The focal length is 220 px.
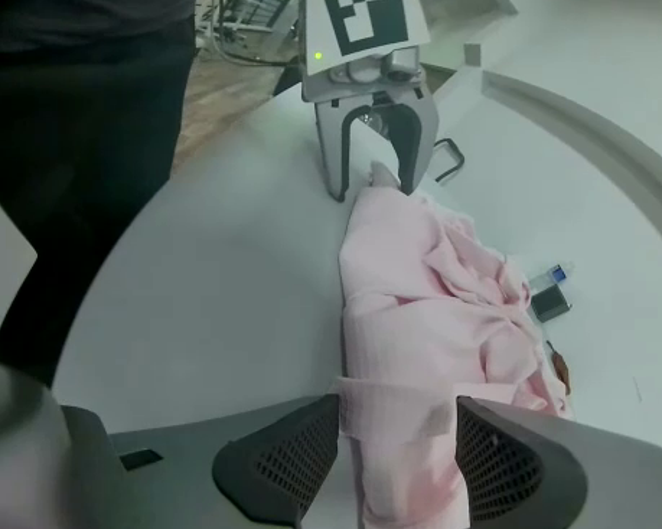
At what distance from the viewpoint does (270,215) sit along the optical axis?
0.169 metres

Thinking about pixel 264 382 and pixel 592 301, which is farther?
pixel 592 301

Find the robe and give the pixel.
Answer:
[424,317]

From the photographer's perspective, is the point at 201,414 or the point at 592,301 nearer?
the point at 201,414

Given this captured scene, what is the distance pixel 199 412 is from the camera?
78 mm

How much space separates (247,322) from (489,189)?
138.0 cm

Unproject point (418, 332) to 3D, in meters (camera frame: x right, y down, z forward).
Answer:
(0.048, 0.037, 0.110)

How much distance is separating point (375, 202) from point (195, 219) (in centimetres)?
15.0

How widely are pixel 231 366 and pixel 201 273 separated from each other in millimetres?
53

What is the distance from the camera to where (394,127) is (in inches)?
8.12

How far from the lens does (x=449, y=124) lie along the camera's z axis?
63.48 inches

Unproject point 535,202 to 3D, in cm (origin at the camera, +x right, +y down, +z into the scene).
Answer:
(92.9, -33.4, 73.3)

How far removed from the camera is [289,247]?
0.524ft

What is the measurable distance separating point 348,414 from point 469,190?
145.1 cm

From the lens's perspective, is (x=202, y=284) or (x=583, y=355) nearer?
(x=202, y=284)

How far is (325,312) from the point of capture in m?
0.144

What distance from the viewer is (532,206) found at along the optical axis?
74.0cm

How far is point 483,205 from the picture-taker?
40.16 inches
